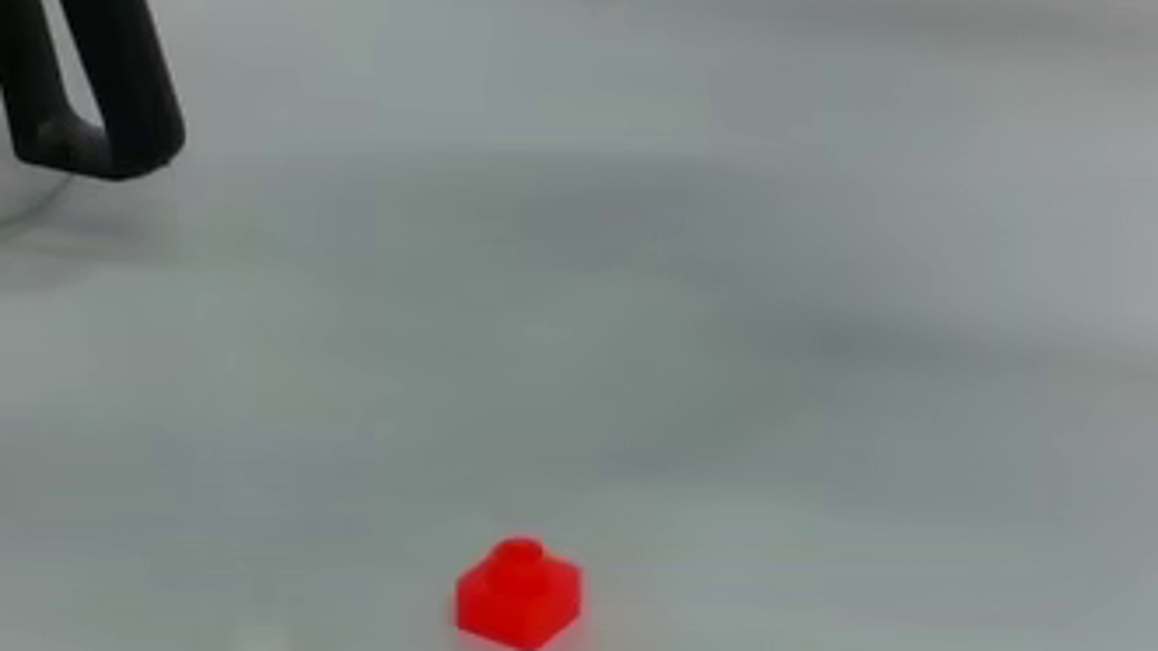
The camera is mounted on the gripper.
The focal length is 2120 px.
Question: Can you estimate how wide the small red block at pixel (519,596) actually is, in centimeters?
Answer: 2.1 cm

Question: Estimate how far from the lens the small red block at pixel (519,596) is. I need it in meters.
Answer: 0.355 m

